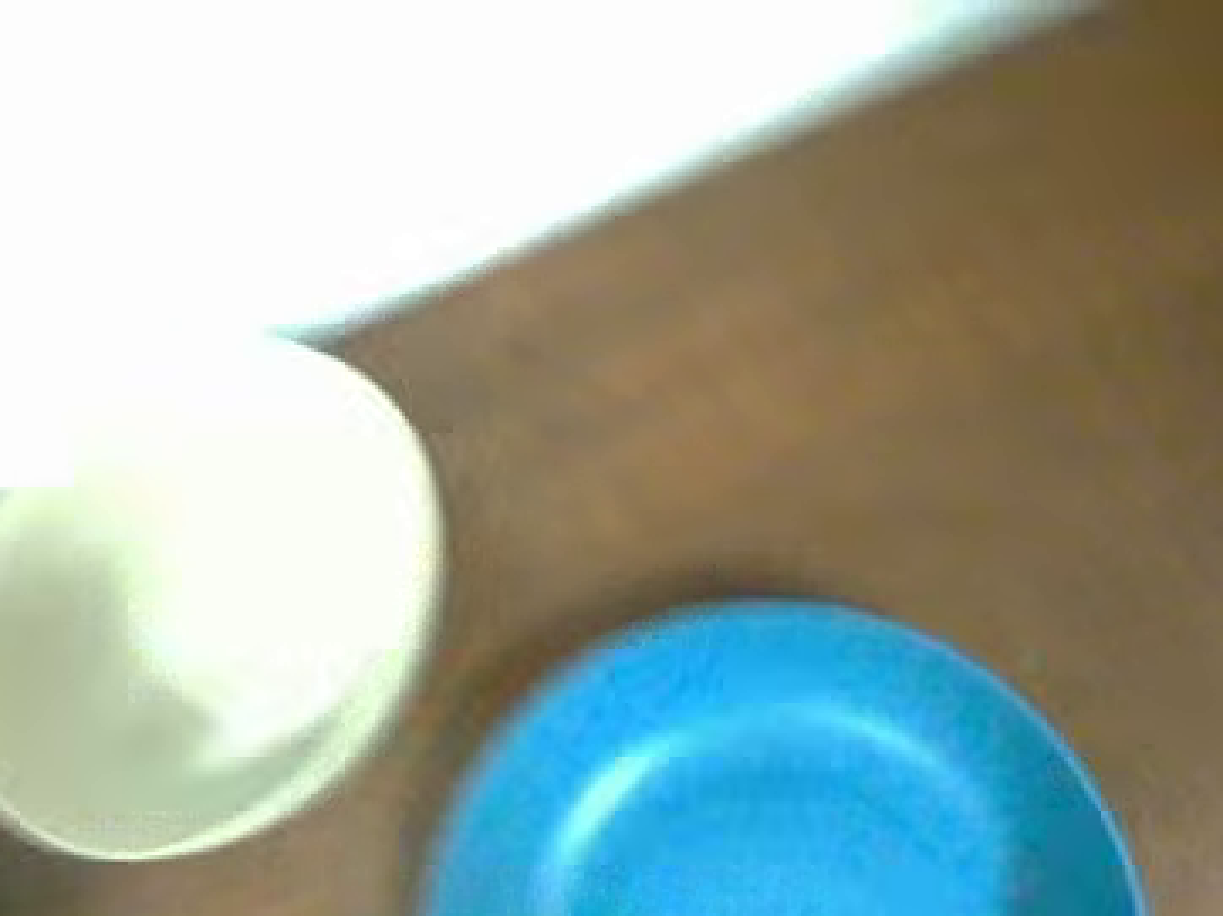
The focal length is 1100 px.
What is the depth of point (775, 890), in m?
0.352
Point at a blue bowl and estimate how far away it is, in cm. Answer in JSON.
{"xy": [819, 850], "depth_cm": 35.4}
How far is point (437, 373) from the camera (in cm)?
46.6
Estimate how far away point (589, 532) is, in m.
0.420
